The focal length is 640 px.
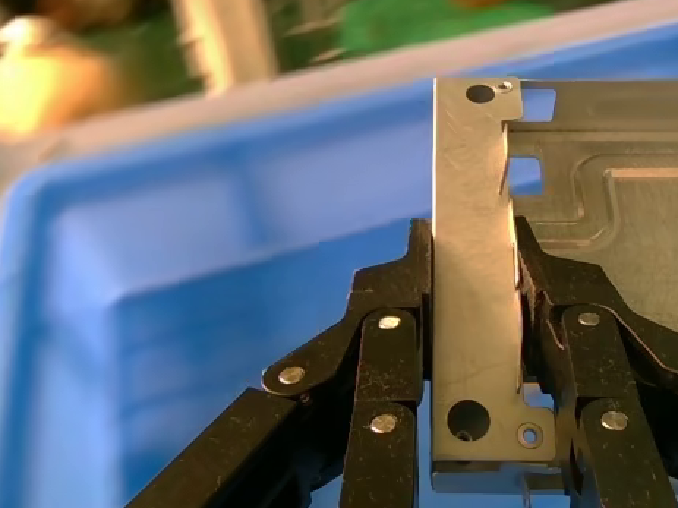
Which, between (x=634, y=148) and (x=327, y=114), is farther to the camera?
(x=327, y=114)

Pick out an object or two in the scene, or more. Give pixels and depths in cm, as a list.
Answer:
- blue bin (170, 278): 34.3 cm

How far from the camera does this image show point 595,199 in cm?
18.2

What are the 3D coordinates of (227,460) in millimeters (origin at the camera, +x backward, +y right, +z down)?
(-91, -15, 28)

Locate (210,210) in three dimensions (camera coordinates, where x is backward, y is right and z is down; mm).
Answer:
(-325, -62, -22)

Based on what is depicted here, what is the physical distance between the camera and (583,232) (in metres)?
0.177

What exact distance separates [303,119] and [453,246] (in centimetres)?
17.6

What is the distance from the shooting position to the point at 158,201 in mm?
315

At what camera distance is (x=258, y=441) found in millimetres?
94

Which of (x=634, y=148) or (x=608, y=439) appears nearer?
(x=608, y=439)

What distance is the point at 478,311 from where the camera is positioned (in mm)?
138

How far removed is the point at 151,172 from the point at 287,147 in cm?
6.3

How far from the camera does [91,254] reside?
32.4 centimetres

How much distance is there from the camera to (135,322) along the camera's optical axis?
325 mm

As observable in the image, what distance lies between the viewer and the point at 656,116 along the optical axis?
0.612ft

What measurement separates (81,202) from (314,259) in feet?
0.366

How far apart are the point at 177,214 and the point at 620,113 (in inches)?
8.40
